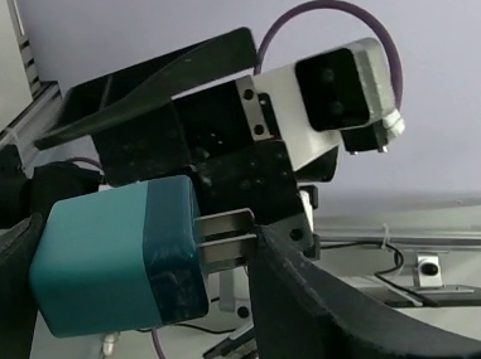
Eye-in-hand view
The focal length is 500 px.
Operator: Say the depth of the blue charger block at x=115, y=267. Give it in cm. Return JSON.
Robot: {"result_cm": 11.9}
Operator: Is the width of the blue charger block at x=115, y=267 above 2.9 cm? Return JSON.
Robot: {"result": true}
